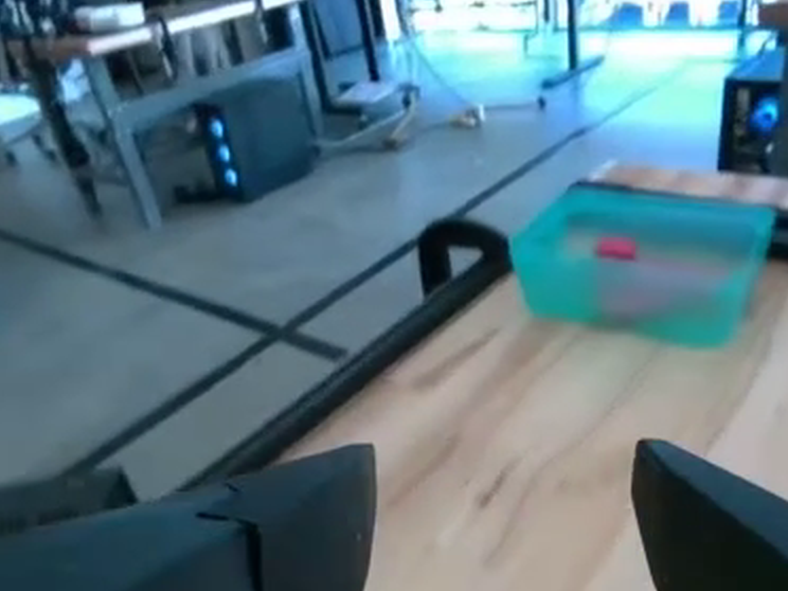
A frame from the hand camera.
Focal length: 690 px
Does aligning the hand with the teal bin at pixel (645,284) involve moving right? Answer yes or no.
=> yes
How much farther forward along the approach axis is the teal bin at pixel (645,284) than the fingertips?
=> roughly 414 mm
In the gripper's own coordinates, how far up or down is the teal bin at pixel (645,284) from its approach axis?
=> down by 73 mm
